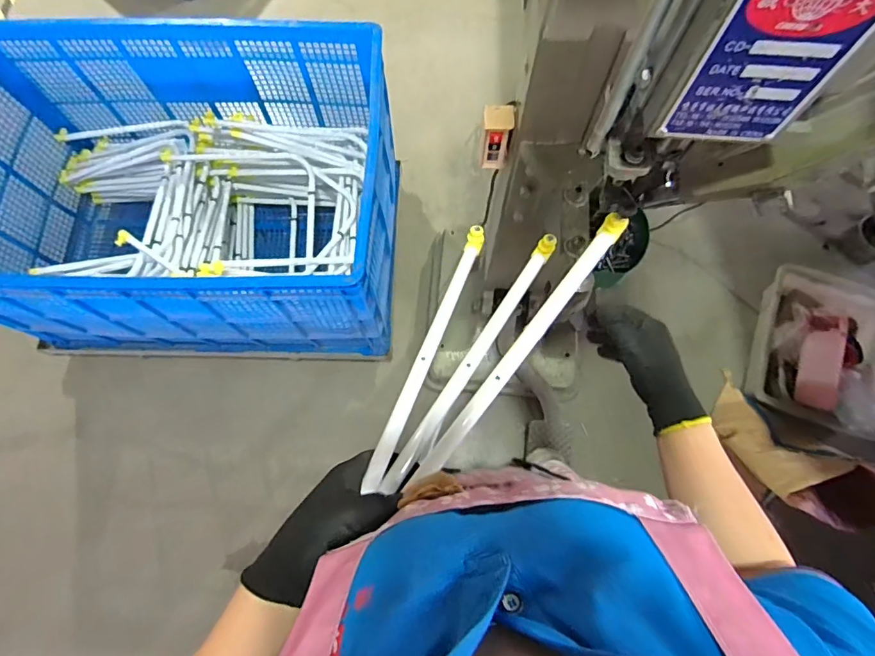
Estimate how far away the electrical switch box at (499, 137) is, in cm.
82.9
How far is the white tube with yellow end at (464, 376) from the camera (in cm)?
52.3
